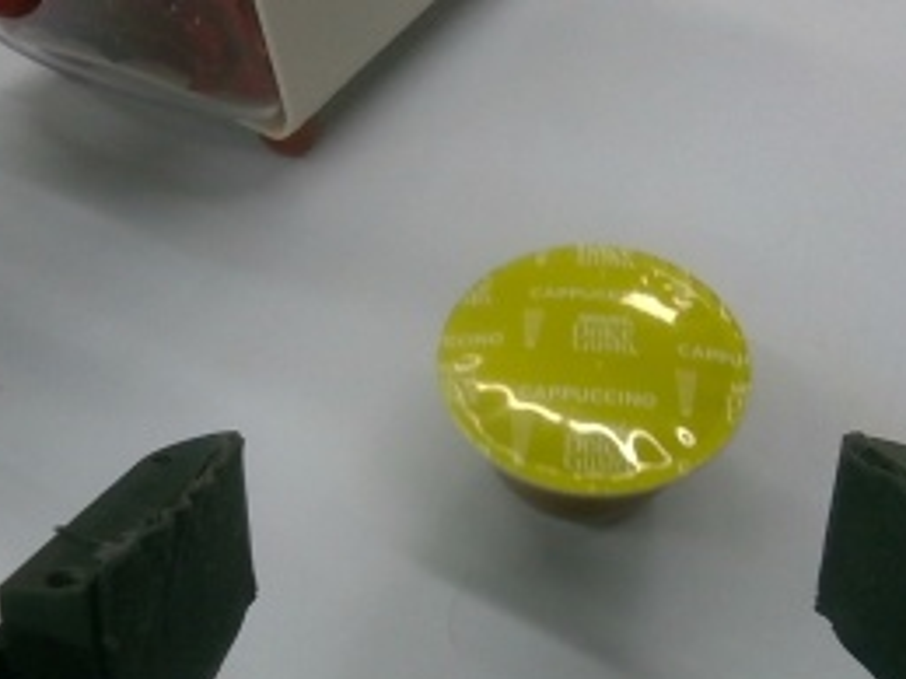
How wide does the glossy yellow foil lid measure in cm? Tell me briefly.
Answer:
About 5 centimeters across.
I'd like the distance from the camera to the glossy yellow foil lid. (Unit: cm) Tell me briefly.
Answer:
Approximately 13 centimeters.
